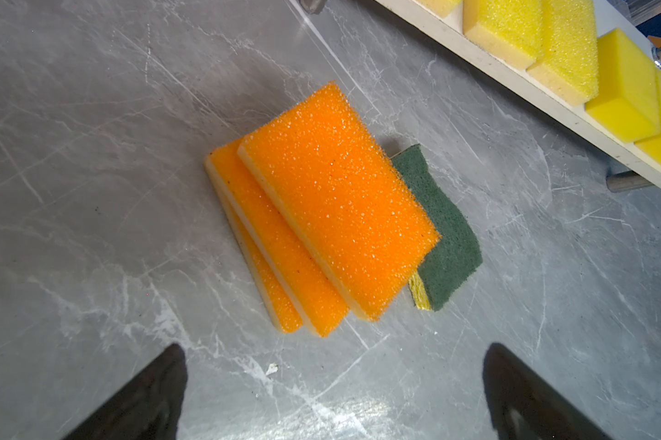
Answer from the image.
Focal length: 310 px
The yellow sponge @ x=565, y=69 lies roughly 30 centimeters from the fingertips.
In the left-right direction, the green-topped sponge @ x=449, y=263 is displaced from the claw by 9 centimeters right.
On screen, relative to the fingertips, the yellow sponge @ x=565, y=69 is higher.
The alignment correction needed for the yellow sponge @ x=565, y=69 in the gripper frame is 20 centimeters right and 5 centimeters up.
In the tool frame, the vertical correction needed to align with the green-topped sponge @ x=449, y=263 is 7 centimeters down.
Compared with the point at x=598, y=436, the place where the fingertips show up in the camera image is higher.
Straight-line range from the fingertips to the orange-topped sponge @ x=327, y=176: 10 centimeters.
